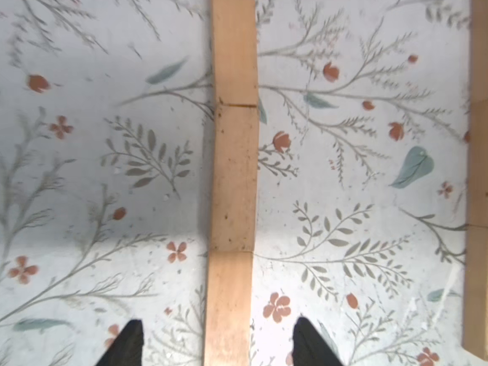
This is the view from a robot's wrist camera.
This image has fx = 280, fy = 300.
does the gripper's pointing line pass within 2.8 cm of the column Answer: Yes
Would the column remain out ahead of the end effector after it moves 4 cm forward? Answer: Yes
